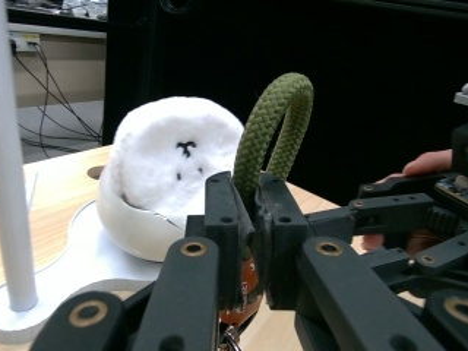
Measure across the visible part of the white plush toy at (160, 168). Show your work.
True size ≈ 16.1 cm
Opposite edges: (112, 238), (208, 100)
Size in the image = √((208 − 112)² + (238 − 100)²) = 168 px
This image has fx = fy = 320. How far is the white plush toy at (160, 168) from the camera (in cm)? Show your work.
Distance = focal length × true size ÷ size in the image = 320 × 16.1 ÷ 168 = 30.7 cm
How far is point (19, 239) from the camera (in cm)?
22.5
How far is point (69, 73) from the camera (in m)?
1.617
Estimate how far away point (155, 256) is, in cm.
30.3
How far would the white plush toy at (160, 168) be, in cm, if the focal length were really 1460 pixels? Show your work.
Distance = focal length × true size ÷ size in the image = 1460 × 16.1 ÷ 168 = 139.9 cm
